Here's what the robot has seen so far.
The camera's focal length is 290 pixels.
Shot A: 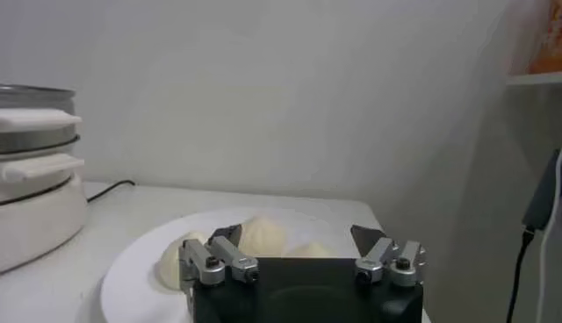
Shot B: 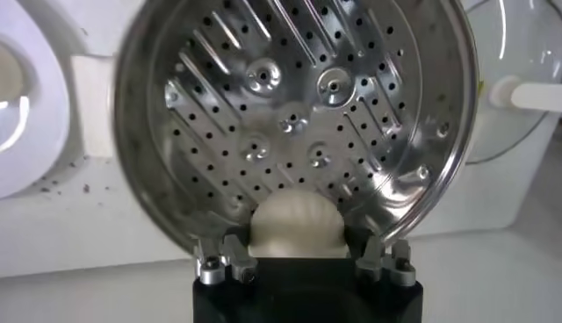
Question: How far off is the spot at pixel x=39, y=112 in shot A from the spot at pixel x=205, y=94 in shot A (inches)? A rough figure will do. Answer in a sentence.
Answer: I get 13 inches.

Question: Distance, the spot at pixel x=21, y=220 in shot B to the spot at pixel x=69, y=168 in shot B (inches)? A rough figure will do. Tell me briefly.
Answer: Roughly 5 inches.

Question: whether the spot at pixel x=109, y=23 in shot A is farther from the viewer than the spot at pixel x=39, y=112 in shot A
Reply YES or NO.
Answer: YES.

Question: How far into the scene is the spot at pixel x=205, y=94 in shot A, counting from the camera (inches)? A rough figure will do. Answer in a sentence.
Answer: It's 25 inches away.

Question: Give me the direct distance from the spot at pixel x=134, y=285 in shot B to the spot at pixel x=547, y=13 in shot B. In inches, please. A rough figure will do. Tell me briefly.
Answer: Approximately 32 inches.

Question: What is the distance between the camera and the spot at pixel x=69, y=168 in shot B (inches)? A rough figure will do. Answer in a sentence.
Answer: Its depth is about 17 inches.

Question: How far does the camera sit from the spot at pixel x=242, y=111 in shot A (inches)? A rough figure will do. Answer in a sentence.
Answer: It's 25 inches away.

